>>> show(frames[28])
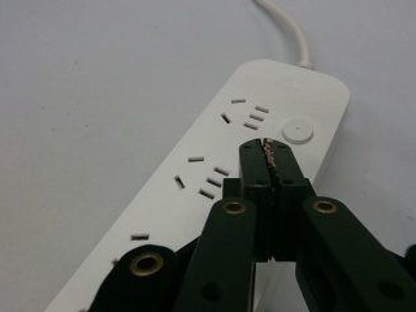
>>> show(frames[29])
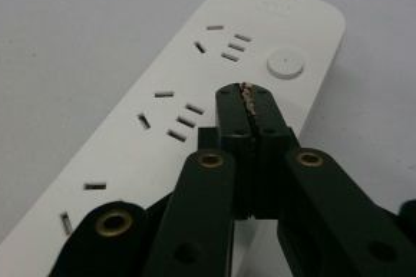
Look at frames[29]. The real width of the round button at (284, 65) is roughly 0.6 inches.
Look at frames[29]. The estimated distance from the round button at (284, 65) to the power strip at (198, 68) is 1.4 inches.
